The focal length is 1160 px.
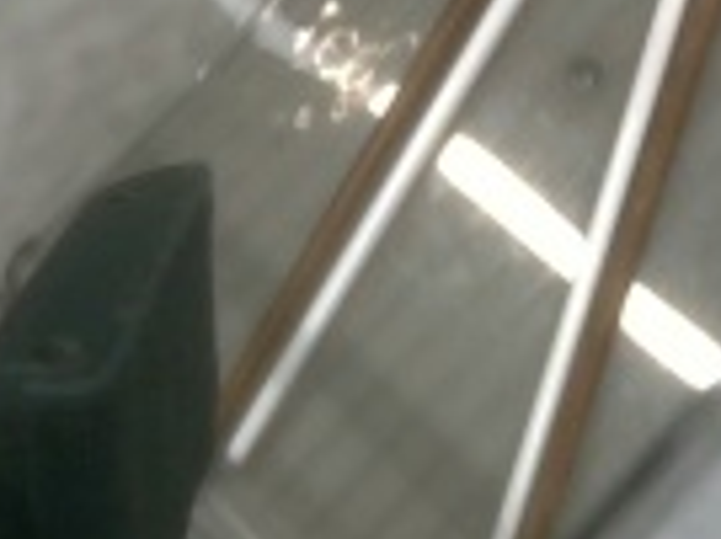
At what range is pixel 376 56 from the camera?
27.5 centimetres

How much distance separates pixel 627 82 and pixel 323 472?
0.11m

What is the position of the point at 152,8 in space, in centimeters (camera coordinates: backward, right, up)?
(-25.9, -4.7, 5.9)

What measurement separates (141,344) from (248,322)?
0.603 ft

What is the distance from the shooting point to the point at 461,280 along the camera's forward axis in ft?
0.82

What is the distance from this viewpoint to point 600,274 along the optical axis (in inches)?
9.61

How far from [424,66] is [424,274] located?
5.1 cm

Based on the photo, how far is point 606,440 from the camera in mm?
234

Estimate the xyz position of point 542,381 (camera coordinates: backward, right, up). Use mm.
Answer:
(-241, 38, -23)

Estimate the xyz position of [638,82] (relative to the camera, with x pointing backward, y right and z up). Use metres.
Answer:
(-0.256, 0.062, 0.042)

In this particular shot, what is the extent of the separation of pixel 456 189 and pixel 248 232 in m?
0.05

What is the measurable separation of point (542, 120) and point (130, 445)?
7.83 inches

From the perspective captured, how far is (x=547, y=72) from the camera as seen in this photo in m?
0.26

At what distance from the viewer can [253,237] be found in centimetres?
26.7

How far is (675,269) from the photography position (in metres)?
0.24

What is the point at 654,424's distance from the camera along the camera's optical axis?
23.3 cm

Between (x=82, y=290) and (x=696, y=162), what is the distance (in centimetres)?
19.2

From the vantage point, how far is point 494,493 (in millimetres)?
236
